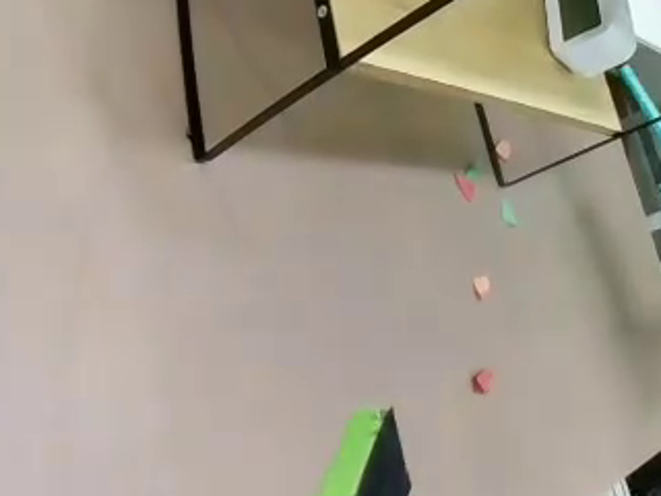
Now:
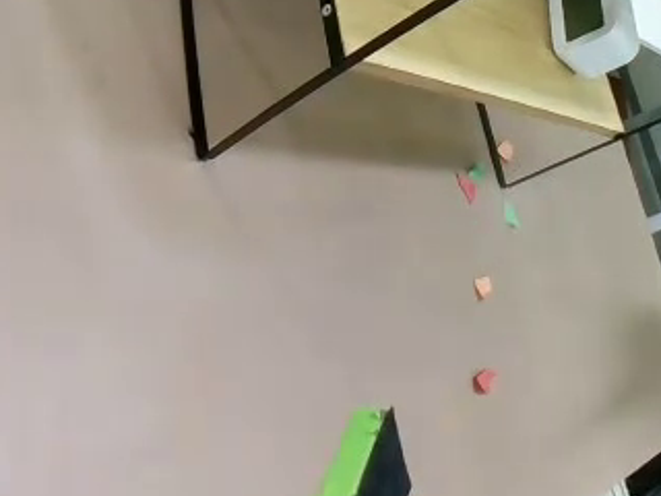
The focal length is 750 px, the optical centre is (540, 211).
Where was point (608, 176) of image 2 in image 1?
[607, 175]
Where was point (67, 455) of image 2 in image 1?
[66, 457]
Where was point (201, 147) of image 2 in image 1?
[198, 149]
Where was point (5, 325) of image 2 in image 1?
[4, 328]
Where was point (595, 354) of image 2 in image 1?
[595, 353]
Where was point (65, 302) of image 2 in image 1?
[63, 305]
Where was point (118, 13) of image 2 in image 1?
[115, 16]
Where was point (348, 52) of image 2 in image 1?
[343, 53]
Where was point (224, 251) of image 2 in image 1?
[222, 252]
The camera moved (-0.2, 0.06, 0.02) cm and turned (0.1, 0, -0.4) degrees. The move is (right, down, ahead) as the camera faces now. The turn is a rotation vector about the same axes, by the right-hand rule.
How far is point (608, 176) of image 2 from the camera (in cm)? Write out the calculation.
Match in image 1: (607, 175)
Lens distortion: small
Without the rotation = (607, 175) rotated by (-0.1, 0, 0.4) degrees = (607, 177)
Shift in x = 607 − 608 = -1 px, too small to triangulate
Depth ≈ 111.9 cm
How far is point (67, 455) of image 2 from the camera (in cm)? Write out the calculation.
Match in image 1: (66, 457)
Lens distortion: too large to triangulate
Depth ≈ 35.1 cm
